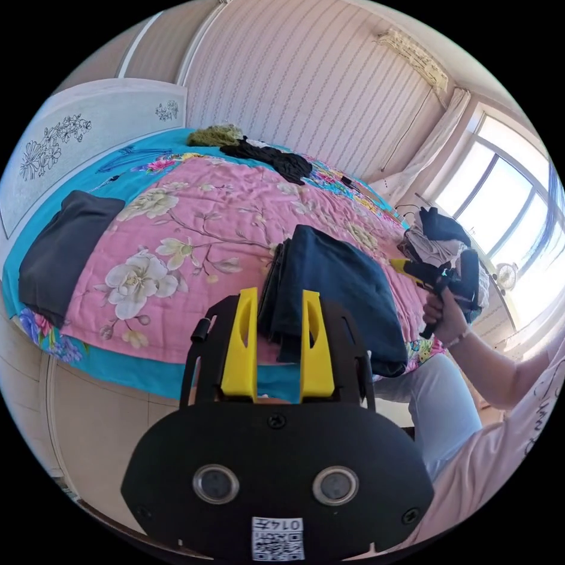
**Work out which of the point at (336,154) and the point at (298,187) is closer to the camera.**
point at (298,187)

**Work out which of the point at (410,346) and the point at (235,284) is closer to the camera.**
point at (235,284)

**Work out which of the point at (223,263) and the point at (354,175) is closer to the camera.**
point at (223,263)

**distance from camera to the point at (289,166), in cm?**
101.3

